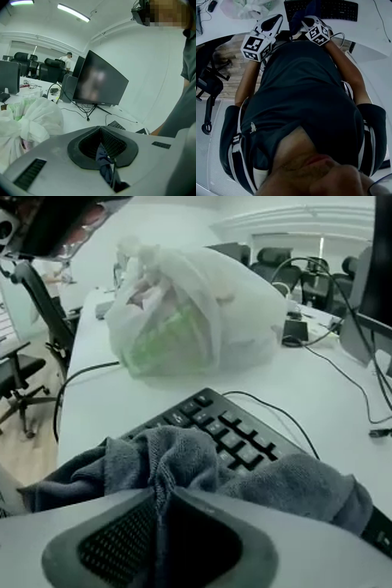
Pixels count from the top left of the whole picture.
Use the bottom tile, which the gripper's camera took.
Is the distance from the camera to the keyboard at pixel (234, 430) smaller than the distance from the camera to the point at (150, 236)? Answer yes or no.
Yes
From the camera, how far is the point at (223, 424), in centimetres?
Looks like 17.3 cm.
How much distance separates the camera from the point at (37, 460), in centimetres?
It's roughly 82.6 cm from the lens.
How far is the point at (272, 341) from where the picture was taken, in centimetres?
It's 33.0 cm away.
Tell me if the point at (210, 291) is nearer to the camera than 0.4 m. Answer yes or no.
Yes
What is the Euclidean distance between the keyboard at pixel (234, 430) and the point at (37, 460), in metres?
It comes to 1.272 m.
